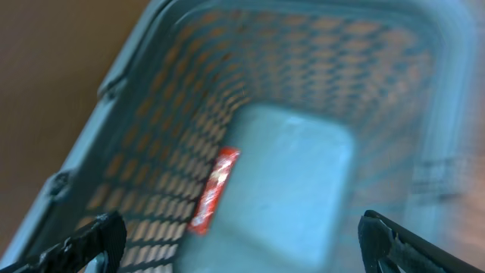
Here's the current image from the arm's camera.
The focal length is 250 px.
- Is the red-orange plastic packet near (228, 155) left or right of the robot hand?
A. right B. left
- B
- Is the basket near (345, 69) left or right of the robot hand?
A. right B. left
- A
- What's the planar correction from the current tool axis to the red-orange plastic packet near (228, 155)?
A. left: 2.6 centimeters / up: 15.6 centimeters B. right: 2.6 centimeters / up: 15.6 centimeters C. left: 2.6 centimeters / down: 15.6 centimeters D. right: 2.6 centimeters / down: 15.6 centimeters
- C
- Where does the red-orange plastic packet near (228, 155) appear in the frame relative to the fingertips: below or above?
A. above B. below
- A
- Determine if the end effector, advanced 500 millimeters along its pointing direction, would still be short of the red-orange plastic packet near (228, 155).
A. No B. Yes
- A
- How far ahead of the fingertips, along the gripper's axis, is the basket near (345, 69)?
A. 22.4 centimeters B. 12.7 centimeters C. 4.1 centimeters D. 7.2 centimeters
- A
